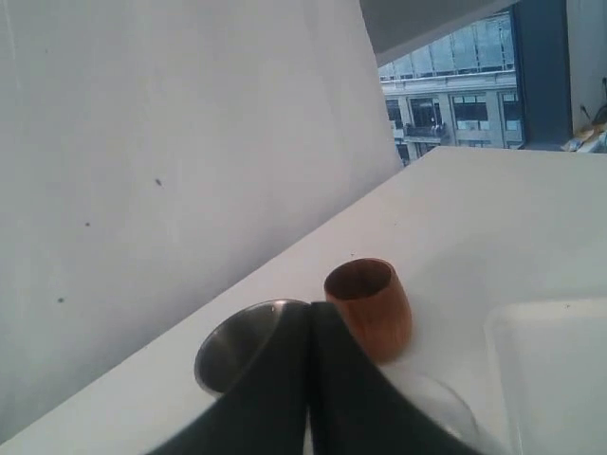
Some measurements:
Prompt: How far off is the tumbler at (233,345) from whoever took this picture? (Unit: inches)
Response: roughly 13.8 in

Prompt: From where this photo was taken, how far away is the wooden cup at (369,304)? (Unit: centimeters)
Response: roughly 41.0 cm

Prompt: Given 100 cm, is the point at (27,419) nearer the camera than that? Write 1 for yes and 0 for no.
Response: 1

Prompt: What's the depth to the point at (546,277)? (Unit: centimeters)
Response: roughly 43.0 cm

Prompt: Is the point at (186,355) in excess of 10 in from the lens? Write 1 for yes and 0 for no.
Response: 1

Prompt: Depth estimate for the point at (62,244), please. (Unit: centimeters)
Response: roughly 54.4 cm

